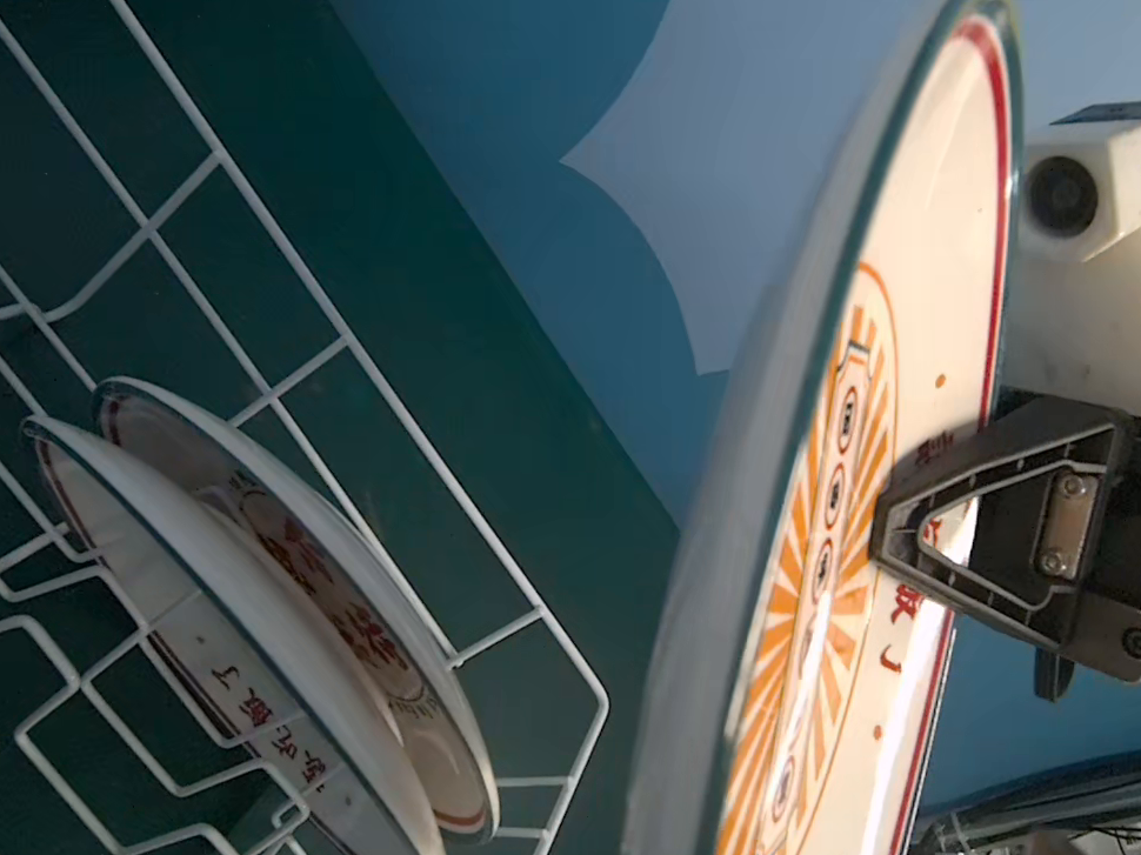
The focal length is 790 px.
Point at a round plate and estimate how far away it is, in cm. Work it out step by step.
Position in the image: (167, 431)
Edge pixels: (143, 382), (496, 793)
Span in pixels = √((496 − 143)² + (793 − 382)²) = 542 px
Real span ≈ 15.2 cm
Depth = focal length × real span / span in pixels = 790 × 15.2 / 542 = 22.2 cm
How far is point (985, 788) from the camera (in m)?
0.84
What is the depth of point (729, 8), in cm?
59.5
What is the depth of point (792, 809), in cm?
18.6
